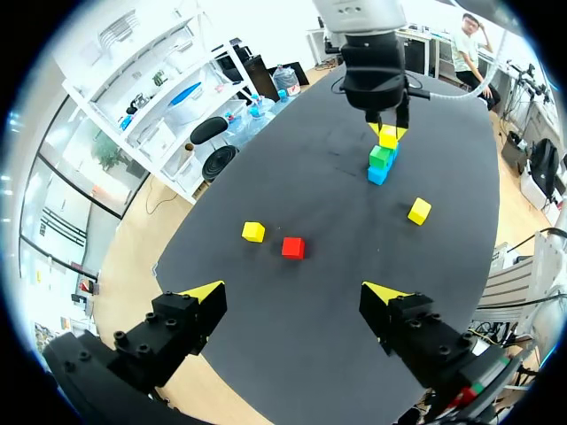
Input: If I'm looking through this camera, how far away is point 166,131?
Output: 1.070 metres
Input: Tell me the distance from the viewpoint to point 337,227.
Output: 0.327 metres
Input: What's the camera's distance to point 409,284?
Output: 0.243 metres
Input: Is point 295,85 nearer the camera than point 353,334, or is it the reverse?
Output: Point 353,334
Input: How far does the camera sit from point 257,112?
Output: 1.177 metres
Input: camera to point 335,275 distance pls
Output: 0.291 metres
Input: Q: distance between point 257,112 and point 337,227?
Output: 1.194 metres
